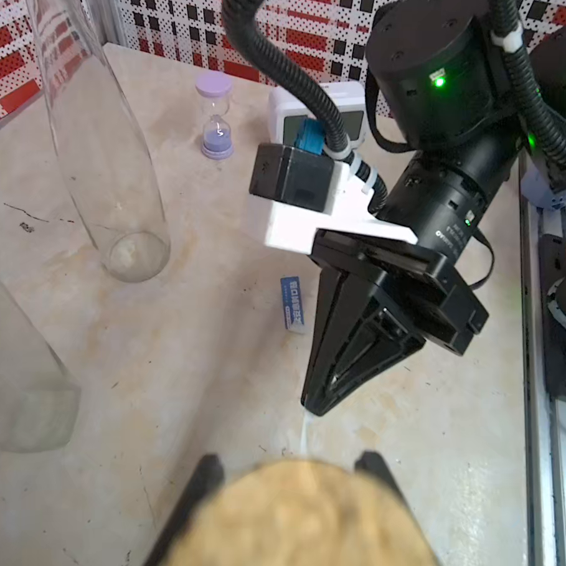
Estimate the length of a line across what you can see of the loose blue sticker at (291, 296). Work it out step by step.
Physical size ≈ 5.8 cm
Endpoints: (288, 276), (297, 333)
Apparent size = sqrt((297 - 288)^2 + (333 - 276)^2) = 58 px
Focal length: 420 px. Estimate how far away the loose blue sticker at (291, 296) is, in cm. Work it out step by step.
Depth = focal length * physical size / apparent size = 420 * 5.8 / 58 = 42.0 cm
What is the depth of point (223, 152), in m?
0.572
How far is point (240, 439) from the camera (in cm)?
36.1
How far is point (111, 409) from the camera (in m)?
0.370
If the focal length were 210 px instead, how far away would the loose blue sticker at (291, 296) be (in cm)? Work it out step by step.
Depth = focal length * physical size / apparent size = 210 * 5.8 / 58 = 21.0 cm
